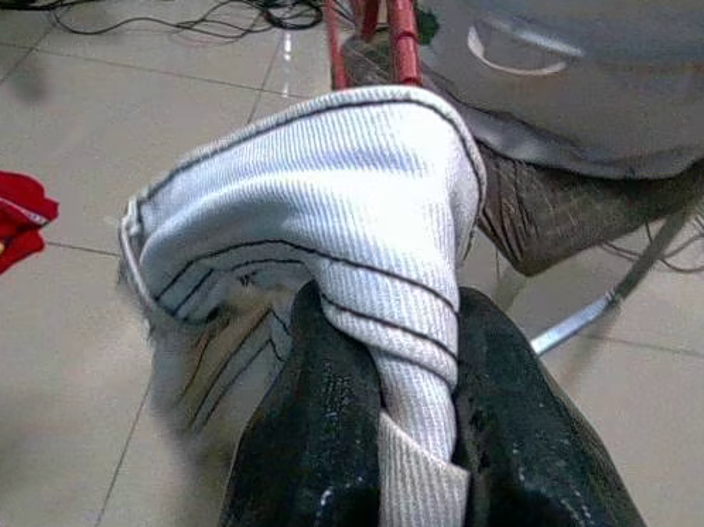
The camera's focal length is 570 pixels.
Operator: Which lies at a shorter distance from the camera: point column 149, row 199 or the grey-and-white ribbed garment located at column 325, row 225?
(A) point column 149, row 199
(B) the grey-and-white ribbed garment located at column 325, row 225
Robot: B
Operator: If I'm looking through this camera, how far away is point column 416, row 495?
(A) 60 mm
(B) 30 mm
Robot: A
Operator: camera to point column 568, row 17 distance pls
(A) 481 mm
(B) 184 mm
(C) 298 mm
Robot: A
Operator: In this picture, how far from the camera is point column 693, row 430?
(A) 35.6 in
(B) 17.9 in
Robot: A
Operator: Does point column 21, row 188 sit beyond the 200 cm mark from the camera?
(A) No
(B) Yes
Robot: A
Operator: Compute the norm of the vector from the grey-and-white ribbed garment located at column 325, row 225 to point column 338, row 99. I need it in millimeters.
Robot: 20 mm
